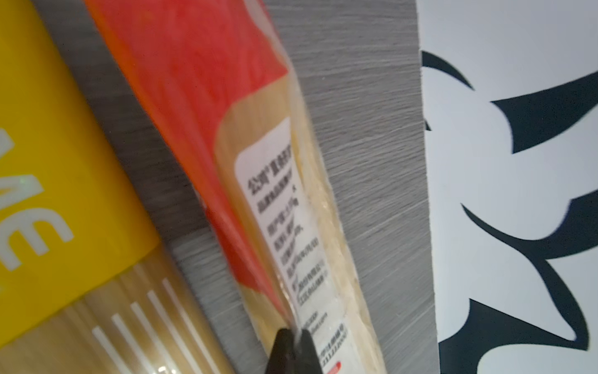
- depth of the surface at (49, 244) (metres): 0.08
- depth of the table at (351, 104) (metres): 0.17
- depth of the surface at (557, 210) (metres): 0.22
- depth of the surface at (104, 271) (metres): 0.09
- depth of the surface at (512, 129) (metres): 0.23
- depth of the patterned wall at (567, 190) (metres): 0.21
